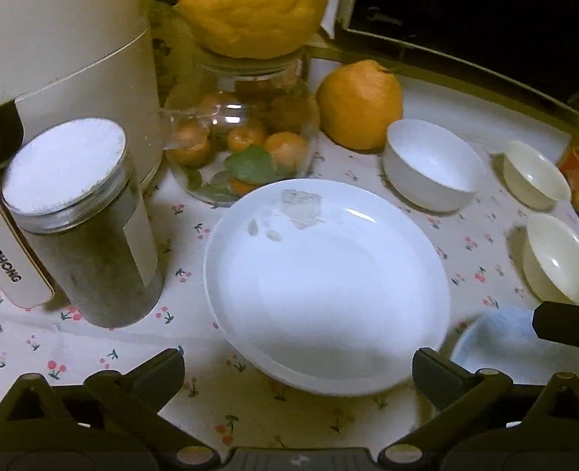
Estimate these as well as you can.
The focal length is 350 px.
Which sits closer to the camera, the surface at <543, 123> or the surface at <270, 93>, in this frame?
Options: the surface at <543, 123> | the surface at <270, 93>
Answer: the surface at <270, 93>
Which sits closer to the camera, the surface at <282, 65> or the surface at <174, 418>, in this frame?
Options: the surface at <174, 418> | the surface at <282, 65>
Answer: the surface at <174, 418>
Which sits closer to the camera, the surface at <213, 255> or the surface at <86, 40>, in this frame?
Options: the surface at <213, 255> | the surface at <86, 40>
Answer: the surface at <86, 40>
I want to know how far the surface at <282, 65> is from the surface at <543, 123>.
Options: 178 centimetres | 368 centimetres | 86 centimetres | 42 centimetres
Answer: 42 centimetres
